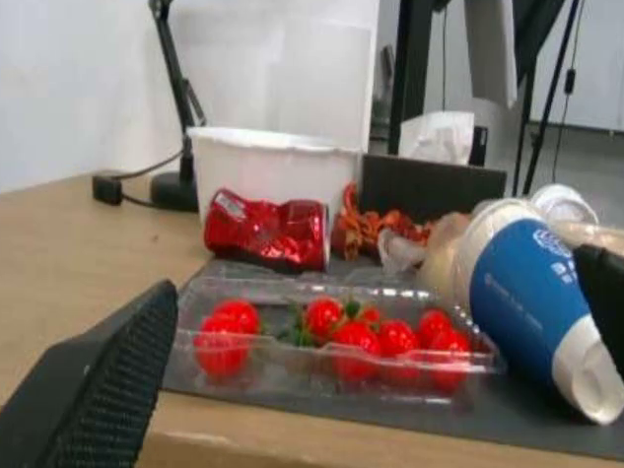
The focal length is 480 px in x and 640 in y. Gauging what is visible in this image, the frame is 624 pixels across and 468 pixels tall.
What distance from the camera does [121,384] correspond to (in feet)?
0.30

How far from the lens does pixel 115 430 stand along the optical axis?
0.09 metres

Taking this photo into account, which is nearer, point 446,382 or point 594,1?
point 446,382

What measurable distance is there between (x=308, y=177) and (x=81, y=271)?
23.1cm

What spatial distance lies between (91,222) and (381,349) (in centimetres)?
42.7

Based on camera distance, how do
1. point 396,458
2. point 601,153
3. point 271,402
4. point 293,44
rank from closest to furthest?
point 396,458 < point 271,402 < point 293,44 < point 601,153

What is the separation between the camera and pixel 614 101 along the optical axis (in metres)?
2.41

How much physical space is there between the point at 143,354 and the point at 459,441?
19.9 cm

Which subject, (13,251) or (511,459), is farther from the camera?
(13,251)

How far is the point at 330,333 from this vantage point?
0.29 m

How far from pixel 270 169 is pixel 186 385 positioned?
0.881ft

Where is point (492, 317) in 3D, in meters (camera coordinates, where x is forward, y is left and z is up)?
(0.317, -0.122, -0.043)

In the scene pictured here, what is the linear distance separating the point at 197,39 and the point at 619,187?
2.82m

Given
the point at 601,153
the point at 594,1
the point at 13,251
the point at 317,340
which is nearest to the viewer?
the point at 317,340

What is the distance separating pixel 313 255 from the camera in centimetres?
45.9

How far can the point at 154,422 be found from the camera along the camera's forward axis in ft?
0.81

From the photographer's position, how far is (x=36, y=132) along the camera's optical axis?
0.92 m

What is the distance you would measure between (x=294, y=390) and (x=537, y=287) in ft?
0.51

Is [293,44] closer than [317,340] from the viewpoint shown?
No

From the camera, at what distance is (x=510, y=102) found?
1.25 m

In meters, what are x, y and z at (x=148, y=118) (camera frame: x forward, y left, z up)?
(0.889, 0.295, 0.157)

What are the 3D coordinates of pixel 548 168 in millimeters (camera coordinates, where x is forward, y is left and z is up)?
(2811, -1430, 291)

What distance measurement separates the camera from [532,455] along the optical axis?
9.61 inches
